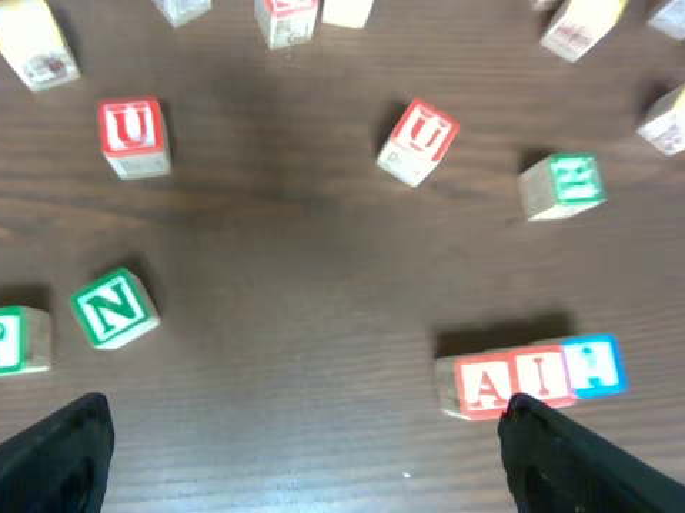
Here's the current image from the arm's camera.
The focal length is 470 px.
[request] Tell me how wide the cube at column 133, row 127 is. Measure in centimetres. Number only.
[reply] 3
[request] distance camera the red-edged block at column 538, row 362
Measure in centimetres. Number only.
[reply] 24
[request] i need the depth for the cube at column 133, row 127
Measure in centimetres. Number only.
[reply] 24
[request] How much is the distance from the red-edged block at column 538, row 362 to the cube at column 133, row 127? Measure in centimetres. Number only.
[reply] 24
